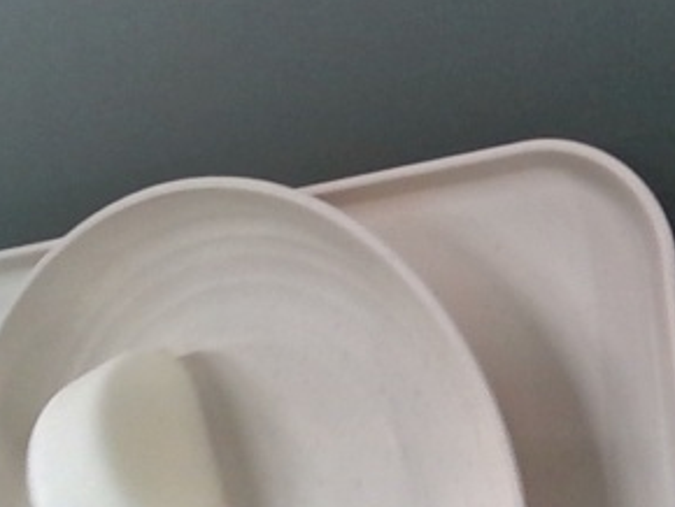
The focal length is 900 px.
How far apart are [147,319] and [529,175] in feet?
0.427

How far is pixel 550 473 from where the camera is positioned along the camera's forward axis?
22.5cm

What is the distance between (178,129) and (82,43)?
56mm

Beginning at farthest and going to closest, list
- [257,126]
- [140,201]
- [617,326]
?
[257,126] > [140,201] > [617,326]

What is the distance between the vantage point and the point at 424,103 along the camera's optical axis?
0.850 feet

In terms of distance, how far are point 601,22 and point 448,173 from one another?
5.7 cm

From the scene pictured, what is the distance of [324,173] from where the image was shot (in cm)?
27.4

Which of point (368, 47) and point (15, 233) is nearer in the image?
point (368, 47)

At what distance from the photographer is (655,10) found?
0.745ft

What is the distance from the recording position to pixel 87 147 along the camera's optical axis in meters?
0.325

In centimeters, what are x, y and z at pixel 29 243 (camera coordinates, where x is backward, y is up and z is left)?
(-33.6, 0.3, 10.9)

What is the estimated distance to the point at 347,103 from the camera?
27.3 cm

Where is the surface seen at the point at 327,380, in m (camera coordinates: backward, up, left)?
(-0.262, -0.037, 0.003)

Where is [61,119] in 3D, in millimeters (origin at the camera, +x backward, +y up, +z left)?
(-333, 47, 96)

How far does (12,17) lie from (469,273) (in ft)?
0.687

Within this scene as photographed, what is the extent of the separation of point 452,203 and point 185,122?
10.2 cm

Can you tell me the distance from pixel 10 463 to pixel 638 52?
0.779 feet

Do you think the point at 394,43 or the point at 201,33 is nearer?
the point at 394,43

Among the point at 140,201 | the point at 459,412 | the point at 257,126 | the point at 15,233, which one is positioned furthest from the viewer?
the point at 15,233

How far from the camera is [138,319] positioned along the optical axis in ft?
0.961

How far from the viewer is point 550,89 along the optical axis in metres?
0.240

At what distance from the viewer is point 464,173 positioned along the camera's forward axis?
0.802ft

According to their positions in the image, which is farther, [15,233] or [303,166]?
[15,233]
